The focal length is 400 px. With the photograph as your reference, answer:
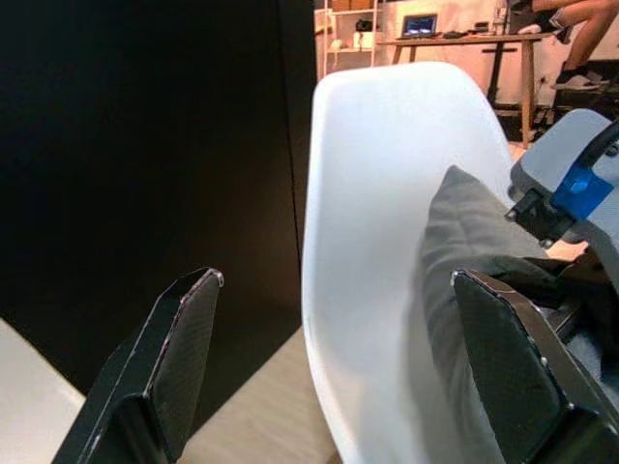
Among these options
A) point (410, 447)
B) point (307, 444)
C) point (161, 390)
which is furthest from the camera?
point (307, 444)

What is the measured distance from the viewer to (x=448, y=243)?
0.414 meters

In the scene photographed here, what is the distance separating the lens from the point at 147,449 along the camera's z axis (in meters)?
0.071

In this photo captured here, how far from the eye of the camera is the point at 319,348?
44.1 cm

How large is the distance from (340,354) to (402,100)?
32.8 centimetres

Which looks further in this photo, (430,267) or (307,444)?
(307,444)

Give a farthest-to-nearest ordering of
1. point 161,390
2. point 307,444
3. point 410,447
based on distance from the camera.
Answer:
1. point 307,444
2. point 410,447
3. point 161,390

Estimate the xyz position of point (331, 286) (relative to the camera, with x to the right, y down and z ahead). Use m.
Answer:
(0.023, 0.064, 0.461)

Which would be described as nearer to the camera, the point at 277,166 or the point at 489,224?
the point at 489,224

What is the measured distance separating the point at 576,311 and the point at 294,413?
79.0cm

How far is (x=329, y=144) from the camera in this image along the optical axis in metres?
0.470

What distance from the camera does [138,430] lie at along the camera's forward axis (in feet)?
0.221

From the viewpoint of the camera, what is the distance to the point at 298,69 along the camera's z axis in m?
0.860

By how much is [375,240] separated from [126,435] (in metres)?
0.429

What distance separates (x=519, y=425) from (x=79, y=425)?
79 millimetres

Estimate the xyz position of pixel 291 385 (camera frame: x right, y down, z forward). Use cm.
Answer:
(-4.7, 36.1, 92.7)

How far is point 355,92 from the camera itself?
1.603 feet

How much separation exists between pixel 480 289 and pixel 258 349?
2.980 feet

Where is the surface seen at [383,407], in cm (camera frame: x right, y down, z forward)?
(7.7, 18.8, 42.0)

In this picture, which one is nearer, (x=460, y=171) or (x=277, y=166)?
(x=460, y=171)

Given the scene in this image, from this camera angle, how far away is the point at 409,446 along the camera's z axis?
0.392 metres

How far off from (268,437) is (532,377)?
870 mm

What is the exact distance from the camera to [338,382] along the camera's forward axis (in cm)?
42.7
